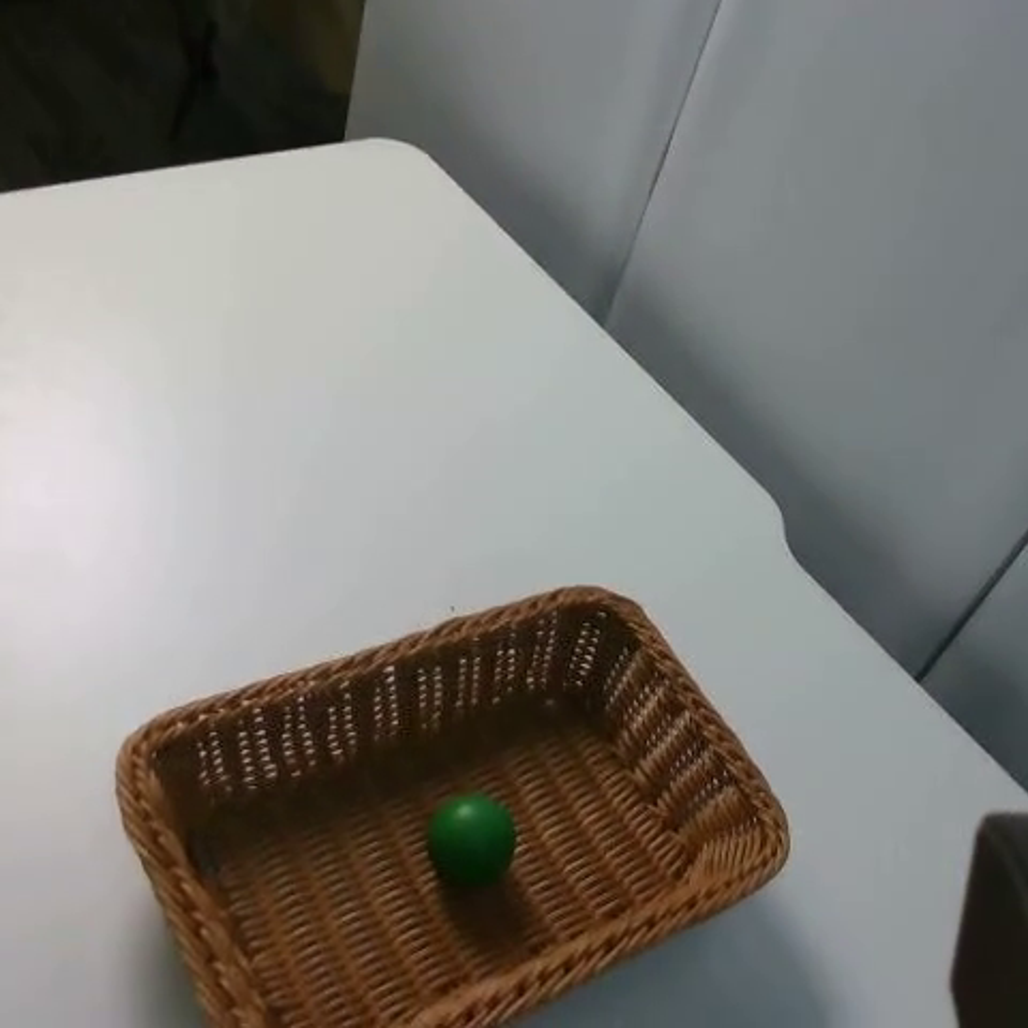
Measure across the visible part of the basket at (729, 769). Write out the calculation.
Real size: about 29.7 cm
Opposite edges: (169, 921), (736, 738)
Size in the image = sqrt((736 - 169)^2 + (921 - 738)^2) = 596 px
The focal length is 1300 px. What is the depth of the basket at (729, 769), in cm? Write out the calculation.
Depth = focal length * real size / size in the image = 1300 * 29.7 / 596 = 64.8 cm
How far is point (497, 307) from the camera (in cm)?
99.3
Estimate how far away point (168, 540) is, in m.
0.755
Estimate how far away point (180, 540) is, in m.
0.758
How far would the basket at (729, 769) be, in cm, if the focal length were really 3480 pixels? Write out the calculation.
Depth = focal length * real size / size in the image = 3480 * 29.7 / 596 = 173.4 cm
